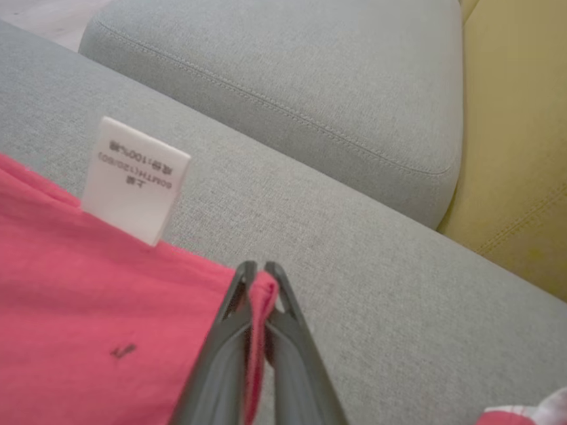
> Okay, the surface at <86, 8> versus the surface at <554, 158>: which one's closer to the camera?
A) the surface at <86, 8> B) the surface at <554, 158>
B
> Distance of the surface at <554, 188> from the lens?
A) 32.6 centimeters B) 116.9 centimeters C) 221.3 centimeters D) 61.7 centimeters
A
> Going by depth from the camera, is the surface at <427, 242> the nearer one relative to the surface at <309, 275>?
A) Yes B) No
B
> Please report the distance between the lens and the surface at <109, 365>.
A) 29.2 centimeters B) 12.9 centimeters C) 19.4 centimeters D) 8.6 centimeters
B
